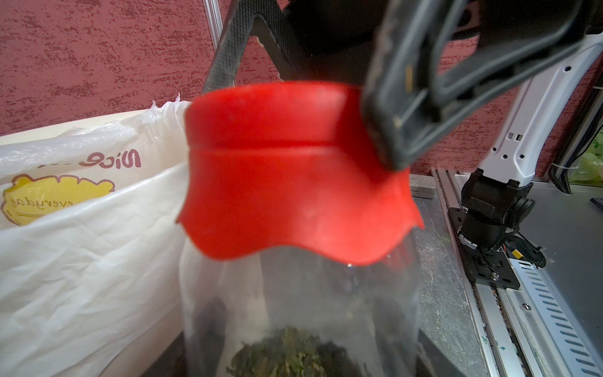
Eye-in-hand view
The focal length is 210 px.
- Where along the depth axis is the point at (x=89, y=308), counting from the camera? Tell me briefly.
- The depth at the point at (x=89, y=308) is 10.0 centimeters.
- The point at (x=453, y=263) is how far from the point at (x=541, y=194)? Use a full sentence.
- A straight line from the point at (x=541, y=194) to the point at (x=453, y=263) would be 38.5 centimeters long.
- Who's farther from the camera here, the point at (x=527, y=183) or the point at (x=541, y=194)? Use a full sentence.
- Between the point at (x=541, y=194) and the point at (x=527, y=183), the one that lies farther from the camera is the point at (x=541, y=194).
- What distance separates the point at (x=98, y=213) from the camera? Use a full sentence.
- In this image, the depth of the point at (x=98, y=213) is roughly 9.1 centimeters.
- Where along the depth axis is the point at (x=453, y=263), counting from the camera? Use a full sentence.
- Measured from the camera, the point at (x=453, y=263) is 40.9 centimeters away.
